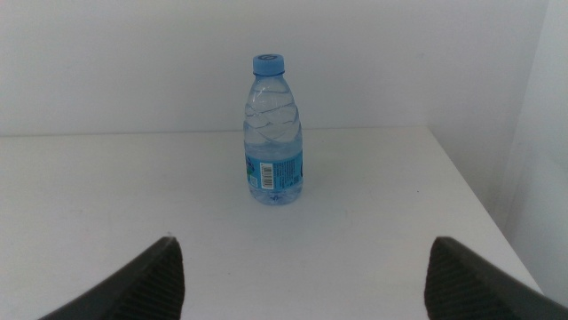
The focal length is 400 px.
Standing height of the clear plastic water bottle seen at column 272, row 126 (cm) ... 16.5
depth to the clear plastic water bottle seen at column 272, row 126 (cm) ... 41.7
